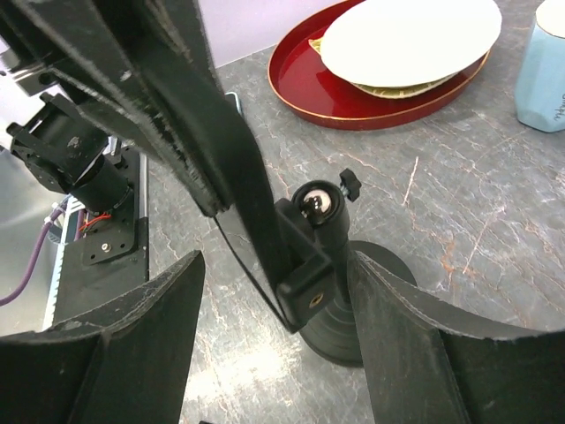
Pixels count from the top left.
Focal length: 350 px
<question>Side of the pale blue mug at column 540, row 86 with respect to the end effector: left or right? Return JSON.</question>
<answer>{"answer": "right"}</answer>
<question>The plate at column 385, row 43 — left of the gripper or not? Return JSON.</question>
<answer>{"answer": false}</answer>
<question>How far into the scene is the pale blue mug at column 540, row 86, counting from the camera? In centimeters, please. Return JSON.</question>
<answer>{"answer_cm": 32.2}</answer>
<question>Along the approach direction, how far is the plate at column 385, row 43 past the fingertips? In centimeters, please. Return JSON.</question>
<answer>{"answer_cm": 39.1}</answer>
